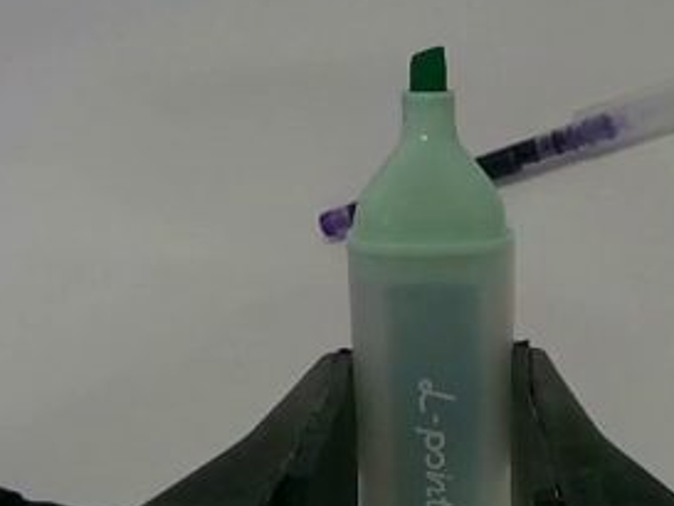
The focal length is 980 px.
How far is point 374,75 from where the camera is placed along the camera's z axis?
1.177 feet

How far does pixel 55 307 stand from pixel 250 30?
14.1cm

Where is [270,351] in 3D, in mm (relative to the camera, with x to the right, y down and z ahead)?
(-23, 35, 355)

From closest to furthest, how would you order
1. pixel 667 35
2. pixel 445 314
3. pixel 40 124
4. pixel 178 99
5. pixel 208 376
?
pixel 445 314
pixel 667 35
pixel 208 376
pixel 178 99
pixel 40 124

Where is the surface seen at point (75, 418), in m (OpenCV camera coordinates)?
(-0.102, 0.065, 0.402)

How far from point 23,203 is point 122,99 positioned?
0.07m

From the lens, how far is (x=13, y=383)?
428mm

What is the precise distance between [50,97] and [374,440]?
359 mm

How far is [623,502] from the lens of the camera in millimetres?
86

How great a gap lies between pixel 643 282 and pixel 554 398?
17.6 centimetres

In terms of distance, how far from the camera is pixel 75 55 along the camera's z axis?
0.46 metres

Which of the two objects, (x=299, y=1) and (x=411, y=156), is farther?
(x=299, y=1)

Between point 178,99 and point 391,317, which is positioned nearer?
point 391,317

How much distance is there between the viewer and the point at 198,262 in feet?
1.26

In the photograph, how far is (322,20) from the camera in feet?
1.25

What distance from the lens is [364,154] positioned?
35.2cm

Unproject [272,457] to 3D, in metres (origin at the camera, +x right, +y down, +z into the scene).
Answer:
(-0.006, 0.021, 0.104)

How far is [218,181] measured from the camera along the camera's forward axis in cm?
38.9

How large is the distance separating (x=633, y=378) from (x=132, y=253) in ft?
0.70

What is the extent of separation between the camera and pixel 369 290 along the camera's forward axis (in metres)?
0.14

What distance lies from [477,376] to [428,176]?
0.096 ft

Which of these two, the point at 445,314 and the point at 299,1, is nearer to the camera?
the point at 445,314

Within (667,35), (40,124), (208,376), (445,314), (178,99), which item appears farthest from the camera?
(40,124)
